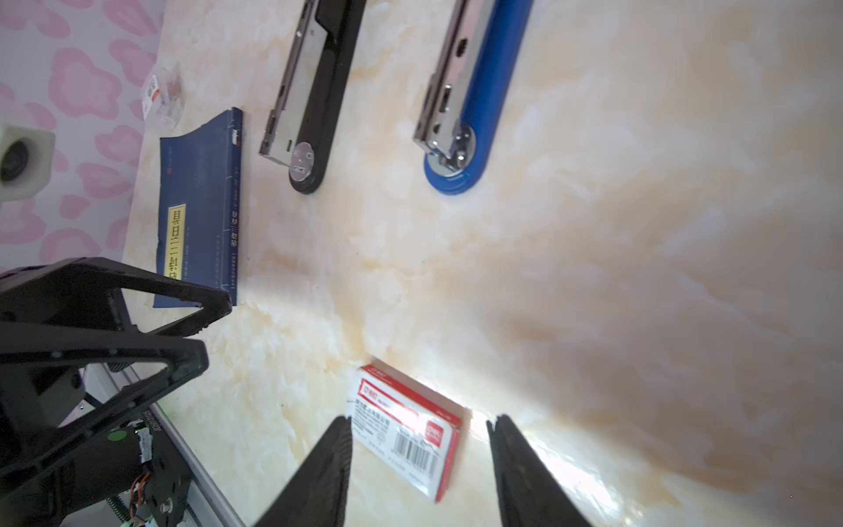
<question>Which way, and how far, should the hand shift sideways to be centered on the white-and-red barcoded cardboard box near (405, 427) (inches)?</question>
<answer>0.2 in left</answer>
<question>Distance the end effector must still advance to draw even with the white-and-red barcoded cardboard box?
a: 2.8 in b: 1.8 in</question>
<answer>b</answer>
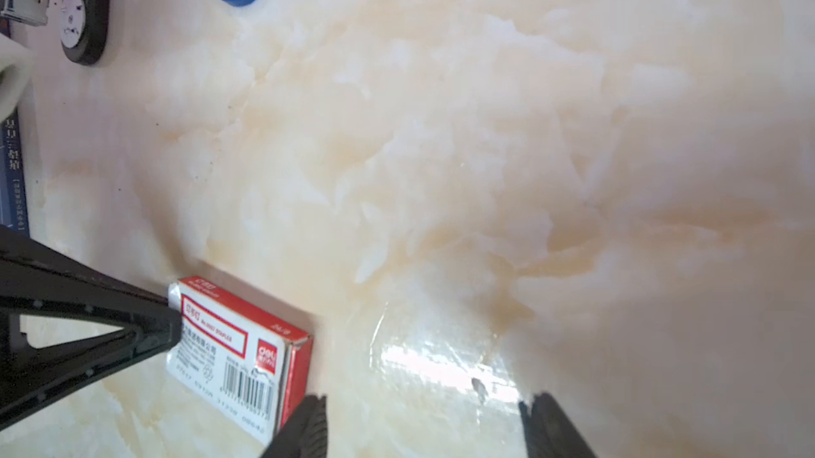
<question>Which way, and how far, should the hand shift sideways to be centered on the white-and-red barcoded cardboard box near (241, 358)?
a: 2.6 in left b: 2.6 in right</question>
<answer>a</answer>
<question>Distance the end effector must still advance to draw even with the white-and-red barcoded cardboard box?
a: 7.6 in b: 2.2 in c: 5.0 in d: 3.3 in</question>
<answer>b</answer>
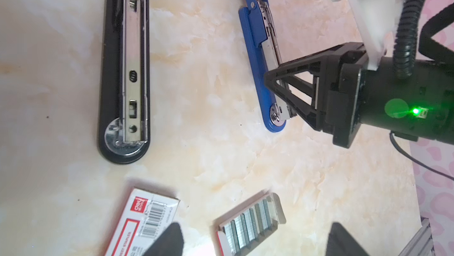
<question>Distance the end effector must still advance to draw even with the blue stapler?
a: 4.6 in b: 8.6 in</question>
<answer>b</answer>
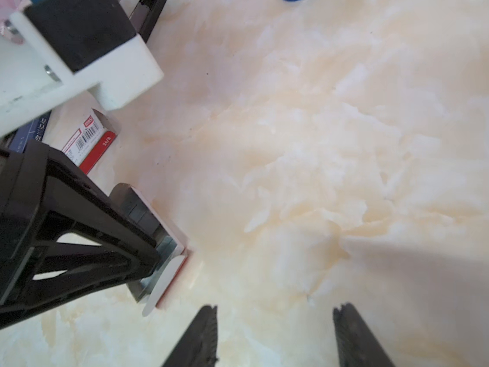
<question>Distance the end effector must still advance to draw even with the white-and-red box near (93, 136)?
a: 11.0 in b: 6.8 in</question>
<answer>b</answer>
